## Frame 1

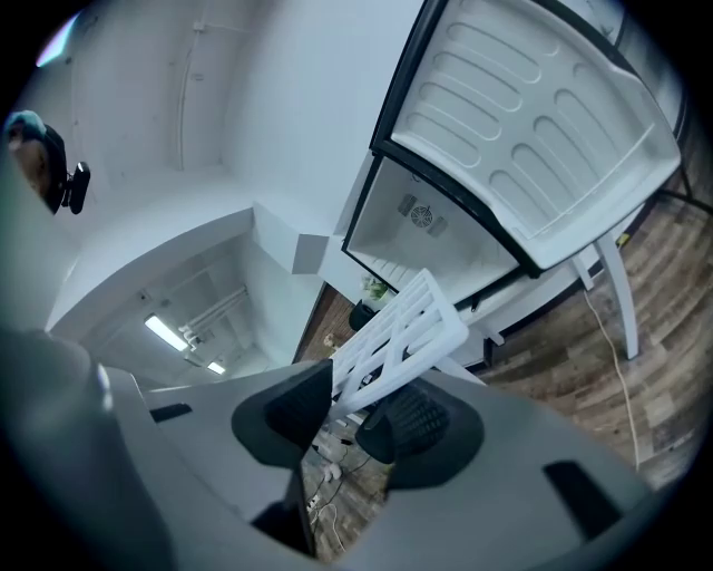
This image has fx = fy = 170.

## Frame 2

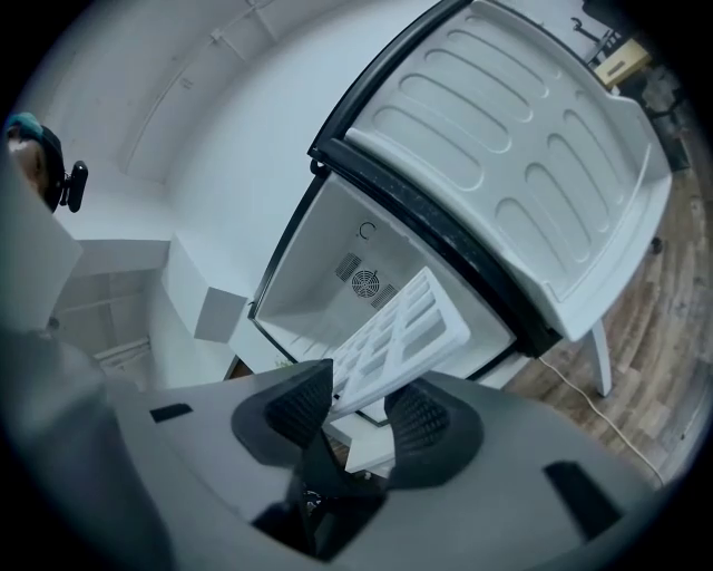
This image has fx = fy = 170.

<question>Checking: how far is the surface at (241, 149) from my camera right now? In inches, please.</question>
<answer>27.2 inches</answer>
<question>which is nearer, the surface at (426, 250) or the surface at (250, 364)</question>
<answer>The surface at (426, 250)</answer>
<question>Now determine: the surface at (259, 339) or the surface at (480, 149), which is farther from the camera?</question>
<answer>The surface at (259, 339)</answer>
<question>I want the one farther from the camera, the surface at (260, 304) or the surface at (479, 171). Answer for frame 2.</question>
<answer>The surface at (260, 304)</answer>
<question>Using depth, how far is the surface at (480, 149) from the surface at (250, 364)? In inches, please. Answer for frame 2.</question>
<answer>46.4 inches</answer>
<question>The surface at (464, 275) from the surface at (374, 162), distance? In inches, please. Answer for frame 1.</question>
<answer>18.1 inches</answer>
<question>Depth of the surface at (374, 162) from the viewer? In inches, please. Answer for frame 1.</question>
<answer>14.0 inches</answer>
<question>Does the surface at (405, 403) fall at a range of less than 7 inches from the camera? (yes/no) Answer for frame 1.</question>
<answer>Yes</answer>
